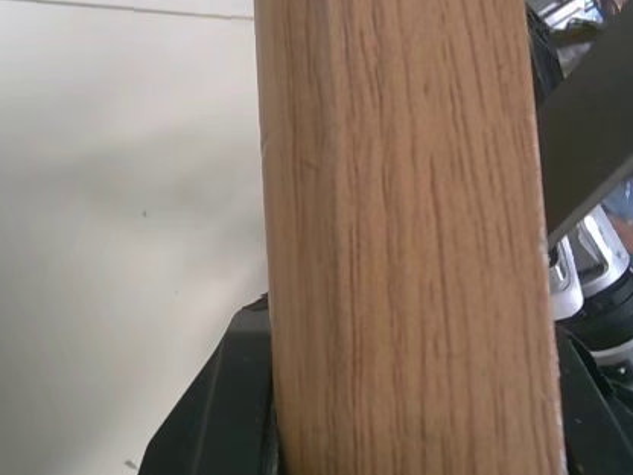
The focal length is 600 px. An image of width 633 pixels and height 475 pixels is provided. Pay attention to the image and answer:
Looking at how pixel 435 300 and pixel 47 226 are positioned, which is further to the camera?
pixel 47 226

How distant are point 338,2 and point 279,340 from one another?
3.9cm

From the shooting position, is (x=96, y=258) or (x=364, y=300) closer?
(x=364, y=300)

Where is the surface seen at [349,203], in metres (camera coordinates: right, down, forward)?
(0.003, -0.003, 0.063)

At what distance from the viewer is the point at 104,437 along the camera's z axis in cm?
23.2

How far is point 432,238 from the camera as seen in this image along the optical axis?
0.063m

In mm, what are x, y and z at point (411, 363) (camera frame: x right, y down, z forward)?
(10, 13, 60)

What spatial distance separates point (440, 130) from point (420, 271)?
0.016 metres

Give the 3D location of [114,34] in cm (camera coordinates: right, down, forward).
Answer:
(-11.8, -11.9, 35.5)

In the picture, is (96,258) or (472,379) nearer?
(472,379)

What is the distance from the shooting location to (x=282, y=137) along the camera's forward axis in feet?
0.225

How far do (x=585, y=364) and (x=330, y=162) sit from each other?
0.152 ft

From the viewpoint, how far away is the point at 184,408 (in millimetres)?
70

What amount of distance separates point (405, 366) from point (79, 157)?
264mm

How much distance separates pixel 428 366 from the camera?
0.197 feet

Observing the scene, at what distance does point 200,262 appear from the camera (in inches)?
12.58

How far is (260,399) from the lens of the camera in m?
0.071

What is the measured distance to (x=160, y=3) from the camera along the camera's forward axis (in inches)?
16.10

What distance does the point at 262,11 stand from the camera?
7.5cm

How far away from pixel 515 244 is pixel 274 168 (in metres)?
0.028

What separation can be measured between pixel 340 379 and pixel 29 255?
219 millimetres
